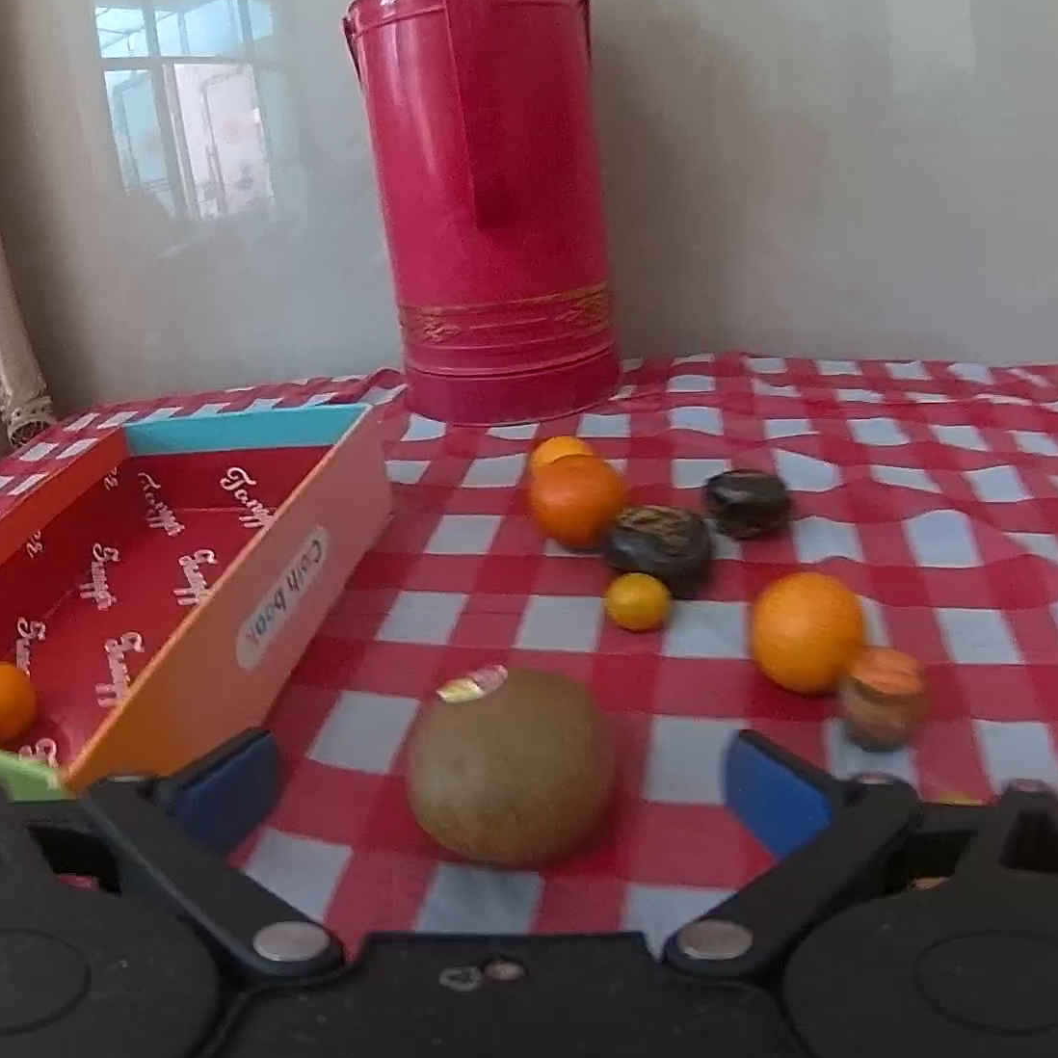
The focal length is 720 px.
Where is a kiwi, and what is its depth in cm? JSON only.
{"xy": [510, 764], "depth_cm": 16.9}
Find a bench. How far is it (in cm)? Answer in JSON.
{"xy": [1052, 607], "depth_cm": 22.7}
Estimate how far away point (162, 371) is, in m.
0.642
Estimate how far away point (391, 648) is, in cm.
26.9
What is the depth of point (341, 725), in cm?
23.6
